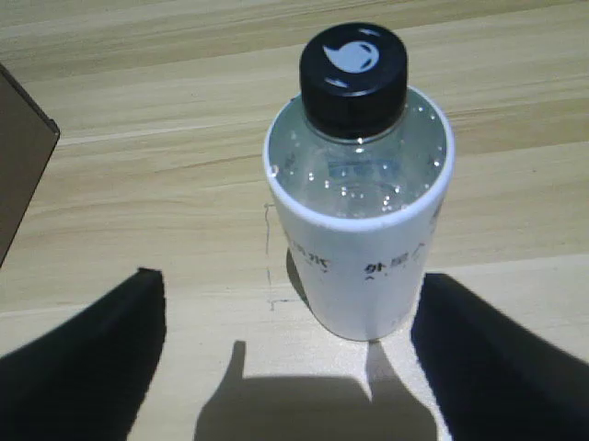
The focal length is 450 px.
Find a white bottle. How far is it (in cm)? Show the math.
Position in the image: (359, 231)
Opposite edges: (263, 155), (441, 204)
Apparent size = √((441 − 263)² + (204 − 155)²) = 185 px
Real size ≈ 6.1 cm
Distance = focal length × real size / apparent size = 450 × 6.1 / 185 = 14.8 cm
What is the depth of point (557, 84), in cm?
34.3
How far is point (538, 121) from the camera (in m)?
0.33
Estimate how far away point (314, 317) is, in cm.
27.9
